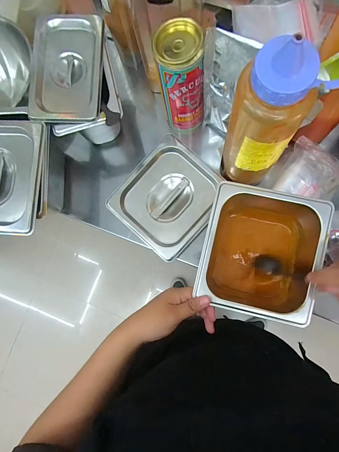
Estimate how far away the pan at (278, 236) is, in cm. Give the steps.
Endpoints: (276, 191), (248, 315)
Physical size ≈ 19.6 cm
Size in pixels = √((276 - 248)² + (315 - 191)²) = 127 px
Focal length ≈ 250 px
Depth = focal length × physical size / size in pixels = 250 × 19.6 / 127 = 38.6 cm
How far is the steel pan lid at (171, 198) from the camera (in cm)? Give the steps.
Endpoints: (202, 161), (136, 234)
Physical size ≈ 17.4 cm
Size in pixels = √((202 - 136)² + (234 - 161)²) = 98 px
Depth = focal length × physical size / size in pixels = 250 × 17.4 / 98 = 44.4 cm
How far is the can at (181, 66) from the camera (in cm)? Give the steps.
Endpoints: (179, 17), (179, 131)
Physical size ≈ 17.9 cm
Size in pixels = 131 - 17 = 114 px
Depth = focal length × physical size / size in pixels = 250 × 17.9 / 114 = 39.3 cm
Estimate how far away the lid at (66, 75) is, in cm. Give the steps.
Endpoints: (70, 15), (63, 121)
Physical size ≈ 16.3 cm
Size in pixels = √((70 - 63)² + (121 - 15)²) = 106 px
Depth = focal length × physical size / size in pixels = 250 × 16.3 / 106 = 38.4 cm
